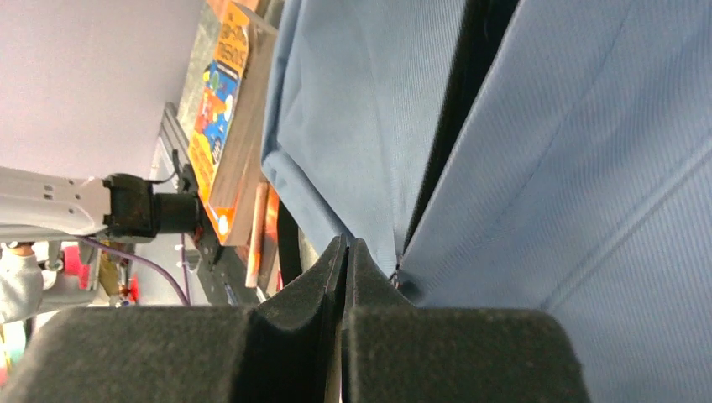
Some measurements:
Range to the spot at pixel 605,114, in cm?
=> 11.3
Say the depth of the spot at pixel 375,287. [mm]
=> 91
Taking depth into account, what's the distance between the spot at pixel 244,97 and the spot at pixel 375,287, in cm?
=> 31.1
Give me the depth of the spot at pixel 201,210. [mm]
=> 547
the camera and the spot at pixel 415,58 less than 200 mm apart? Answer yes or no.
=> Yes.
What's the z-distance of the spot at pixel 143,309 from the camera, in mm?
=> 33
